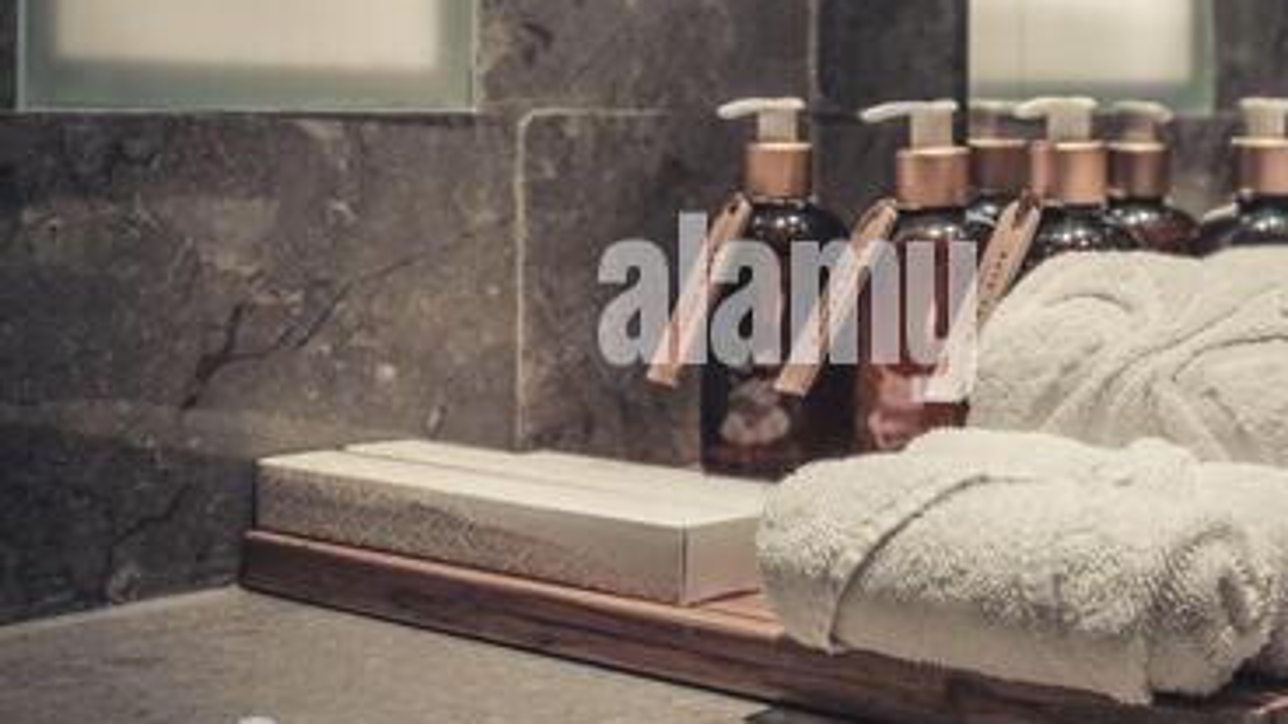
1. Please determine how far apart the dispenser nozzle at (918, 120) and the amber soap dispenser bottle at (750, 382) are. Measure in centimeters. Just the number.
15.9
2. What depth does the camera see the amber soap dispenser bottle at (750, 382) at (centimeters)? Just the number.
182.4
